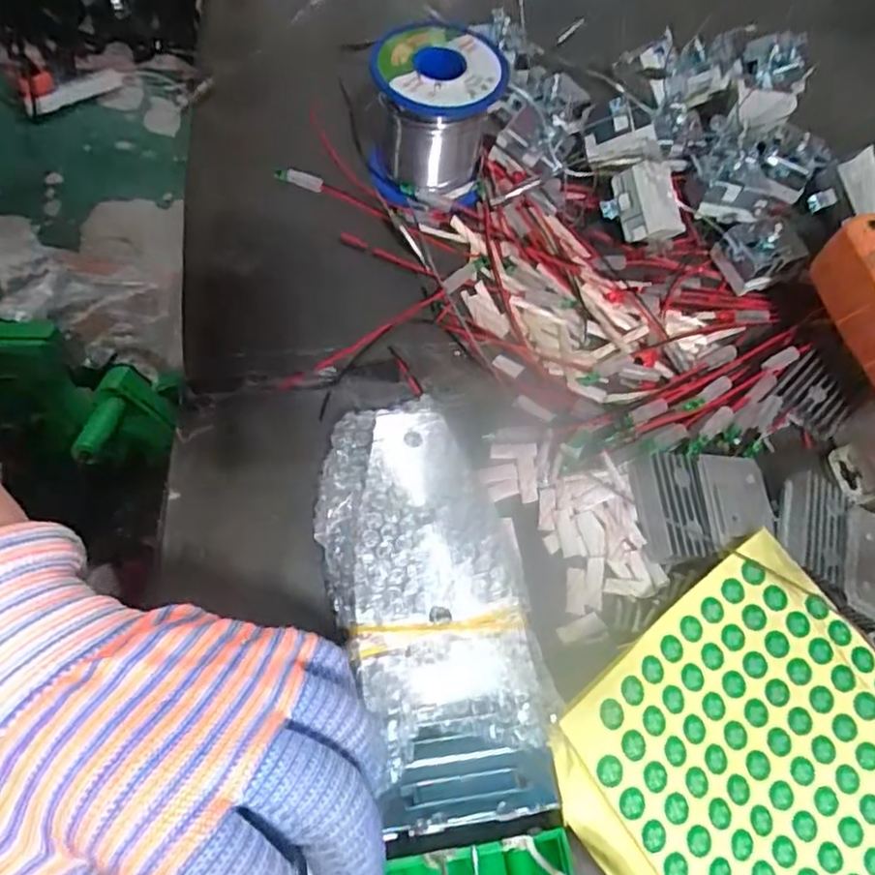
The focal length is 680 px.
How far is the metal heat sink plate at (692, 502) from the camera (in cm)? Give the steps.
Endpoints: (638, 516), (763, 479)
Physical span ≈ 5.4 cm
Apparent span = √((763 − 638)² + (516 − 479)²) = 130 px
Distance from the camera = focal length × physical span ÷ apparent span = 680 × 5.4 ÷ 130 = 28.2 cm
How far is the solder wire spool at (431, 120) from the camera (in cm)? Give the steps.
Endpoints: (439, 22), (440, 197)
Physical span ≈ 9.1 cm
Apparent span = √((440 − 439)² + (197 − 22)²) = 175 px
Distance from the camera = focal length × physical span ÷ apparent span = 680 × 9.1 ÷ 175 = 35.4 cm
